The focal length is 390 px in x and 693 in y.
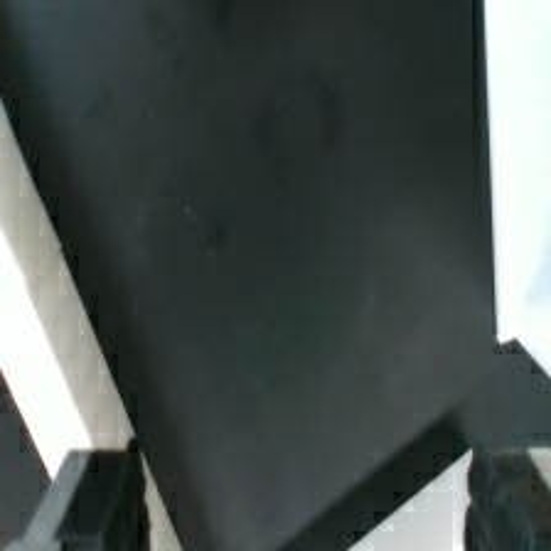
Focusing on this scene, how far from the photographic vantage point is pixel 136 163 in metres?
0.174

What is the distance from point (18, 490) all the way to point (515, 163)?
0.261 meters

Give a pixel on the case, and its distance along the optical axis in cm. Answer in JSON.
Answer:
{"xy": [522, 173], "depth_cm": 18.5}

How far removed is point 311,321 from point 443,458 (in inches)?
3.41

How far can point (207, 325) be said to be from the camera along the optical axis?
0.190 metres

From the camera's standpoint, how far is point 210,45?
16.8 centimetres

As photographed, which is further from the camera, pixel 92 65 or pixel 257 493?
pixel 257 493

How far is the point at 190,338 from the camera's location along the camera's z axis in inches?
7.48

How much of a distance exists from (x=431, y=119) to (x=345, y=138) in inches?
1.58

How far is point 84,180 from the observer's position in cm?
17.4

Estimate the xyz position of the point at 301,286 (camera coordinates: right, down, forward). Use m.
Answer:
(0.011, 0.004, 0.189)

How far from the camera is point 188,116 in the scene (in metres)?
0.172

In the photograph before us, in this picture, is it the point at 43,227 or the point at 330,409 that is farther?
the point at 330,409

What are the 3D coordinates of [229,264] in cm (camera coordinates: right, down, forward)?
(-2.4, -0.2, 18.5)

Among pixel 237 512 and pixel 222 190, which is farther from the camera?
pixel 237 512

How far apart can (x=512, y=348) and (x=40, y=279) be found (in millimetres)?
224

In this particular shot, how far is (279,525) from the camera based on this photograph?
211mm

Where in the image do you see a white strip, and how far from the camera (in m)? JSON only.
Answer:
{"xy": [35, 321], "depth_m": 0.153}

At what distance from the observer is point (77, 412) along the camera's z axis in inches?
6.31
